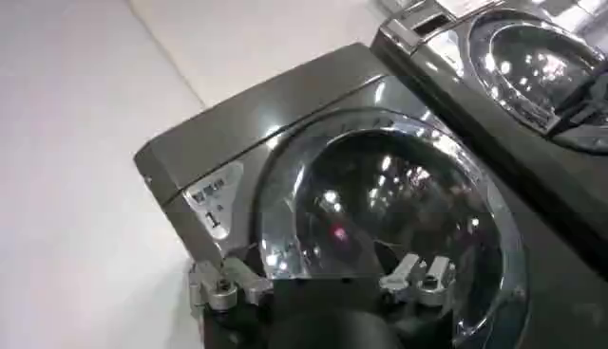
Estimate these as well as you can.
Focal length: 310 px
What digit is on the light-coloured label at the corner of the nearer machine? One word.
1

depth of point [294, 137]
65.4 cm

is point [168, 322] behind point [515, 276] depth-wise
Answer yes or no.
yes

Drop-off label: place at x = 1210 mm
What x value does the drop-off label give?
The drop-off label gives x as 1210 mm.

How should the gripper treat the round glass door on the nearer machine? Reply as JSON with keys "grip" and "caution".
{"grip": "pull gently at the rim", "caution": "avoid knocking or scratching the shiny surface"}

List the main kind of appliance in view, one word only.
washers

